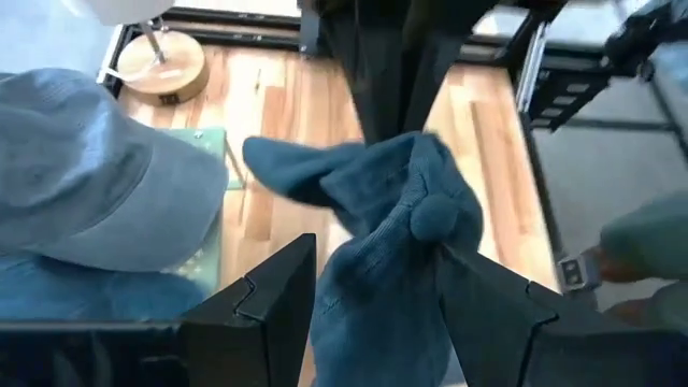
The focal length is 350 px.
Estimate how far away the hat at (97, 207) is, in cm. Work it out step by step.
Actual span ~ 14.9 cm
Edges: (86, 266), (118, 106)
Apparent span = sqrt((118 - 86)**2 + (266 - 106)**2) = 163 px
Distance from the camera = focal length * actual span / apparent span = 350 * 14.9 / 163 = 32.0 cm
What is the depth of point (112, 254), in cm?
31.2
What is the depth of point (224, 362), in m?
0.042
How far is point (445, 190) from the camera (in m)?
0.113
